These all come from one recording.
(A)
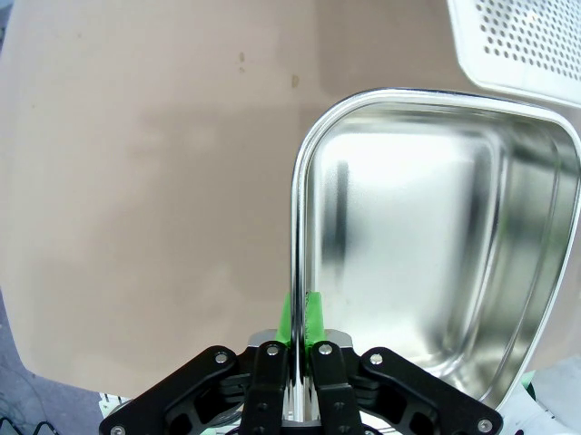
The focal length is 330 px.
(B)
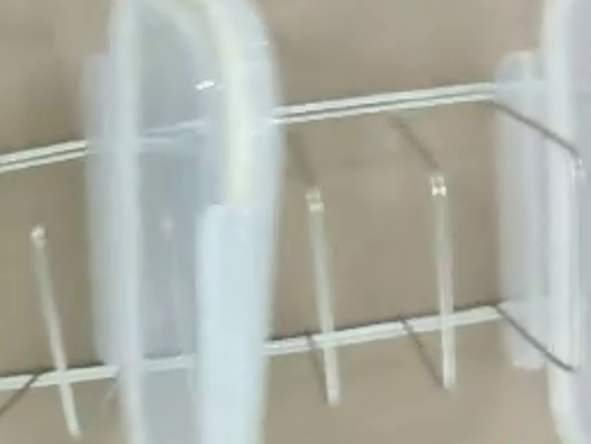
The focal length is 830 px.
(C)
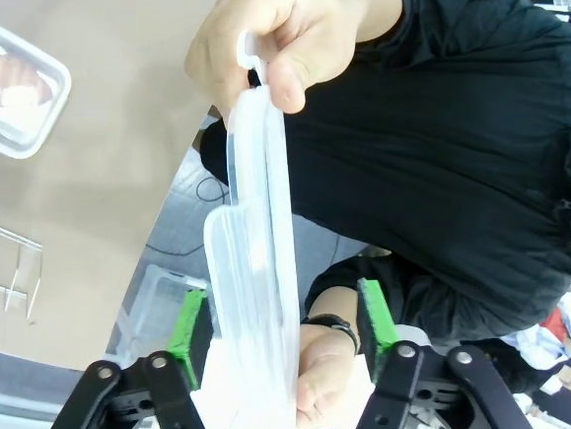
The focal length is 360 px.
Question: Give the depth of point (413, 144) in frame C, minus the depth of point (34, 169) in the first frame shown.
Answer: 14 cm

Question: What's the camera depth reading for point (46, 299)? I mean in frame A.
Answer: about 32 cm

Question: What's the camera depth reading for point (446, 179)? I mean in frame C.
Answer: about 42 cm

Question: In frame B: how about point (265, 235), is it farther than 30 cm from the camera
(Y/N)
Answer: N

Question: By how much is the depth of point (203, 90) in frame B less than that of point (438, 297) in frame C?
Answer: 30 cm

